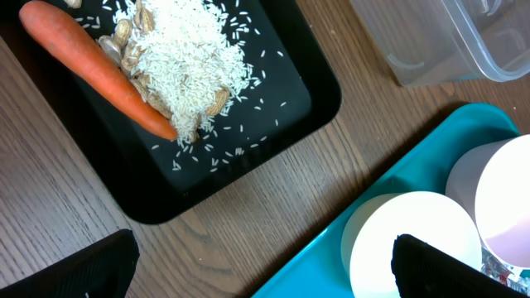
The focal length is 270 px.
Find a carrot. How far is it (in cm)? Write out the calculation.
Pixel: (54, 29)
Edge pixels: (88, 84), (110, 60)
Apparent span = sqrt((110 - 88)^2 + (84 - 60)^2) = 33 px
Actual span: about 2.4 cm
Depth = focal length * actual span / apparent span = 270 * 2.4 / 33 = 19.6 cm
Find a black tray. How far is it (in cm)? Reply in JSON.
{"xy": [155, 191], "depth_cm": 22.7}
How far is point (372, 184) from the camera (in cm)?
24.8
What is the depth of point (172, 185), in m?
0.230
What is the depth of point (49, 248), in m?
0.220
